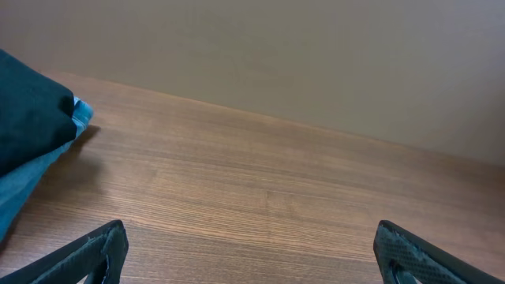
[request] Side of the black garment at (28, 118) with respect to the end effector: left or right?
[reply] Left
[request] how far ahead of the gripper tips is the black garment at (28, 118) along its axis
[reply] 5.8 inches
